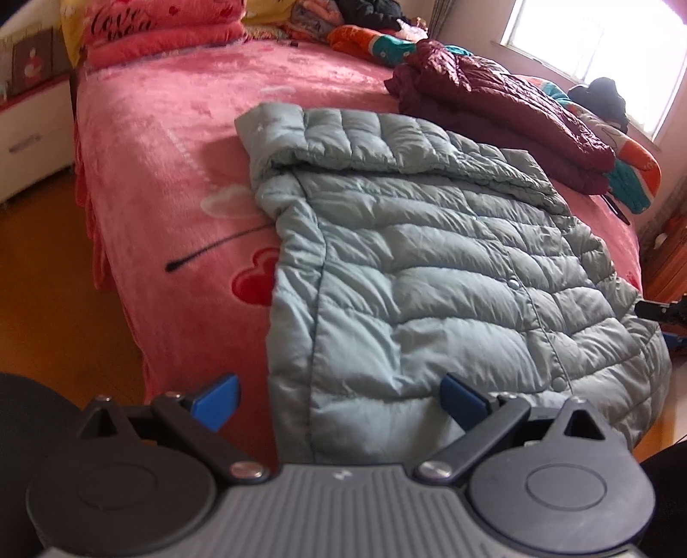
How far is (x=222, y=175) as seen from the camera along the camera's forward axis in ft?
0.912

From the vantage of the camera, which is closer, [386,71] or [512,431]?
[512,431]

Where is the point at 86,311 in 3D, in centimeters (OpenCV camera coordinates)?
(-64.6, 2.5, 62.2)

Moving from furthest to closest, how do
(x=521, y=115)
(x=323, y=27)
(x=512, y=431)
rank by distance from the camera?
(x=323, y=27), (x=521, y=115), (x=512, y=431)

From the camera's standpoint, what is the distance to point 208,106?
16.34 inches

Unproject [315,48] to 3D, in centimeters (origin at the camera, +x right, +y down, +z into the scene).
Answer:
(-11.0, -107.9, 105.2)

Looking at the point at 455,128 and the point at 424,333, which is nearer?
the point at 424,333

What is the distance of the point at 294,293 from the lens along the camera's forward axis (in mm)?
170

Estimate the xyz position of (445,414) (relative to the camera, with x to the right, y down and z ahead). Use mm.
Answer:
(46, 50, 131)

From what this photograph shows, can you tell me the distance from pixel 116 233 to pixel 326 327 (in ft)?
0.846

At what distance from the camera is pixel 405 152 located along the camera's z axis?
296 millimetres

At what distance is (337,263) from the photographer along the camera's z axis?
0.191 metres

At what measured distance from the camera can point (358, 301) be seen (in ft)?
0.554

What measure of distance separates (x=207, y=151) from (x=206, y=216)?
128 mm

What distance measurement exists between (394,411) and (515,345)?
0.301ft

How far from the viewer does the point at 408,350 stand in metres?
0.155

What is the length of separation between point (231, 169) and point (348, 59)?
0.981 meters

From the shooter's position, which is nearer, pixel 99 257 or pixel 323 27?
pixel 99 257

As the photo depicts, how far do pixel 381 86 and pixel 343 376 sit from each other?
0.809 m

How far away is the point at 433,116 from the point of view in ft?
1.607

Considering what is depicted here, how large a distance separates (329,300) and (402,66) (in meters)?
0.655

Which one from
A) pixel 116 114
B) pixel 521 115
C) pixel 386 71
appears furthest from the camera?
pixel 386 71

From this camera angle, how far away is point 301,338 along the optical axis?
0.482ft
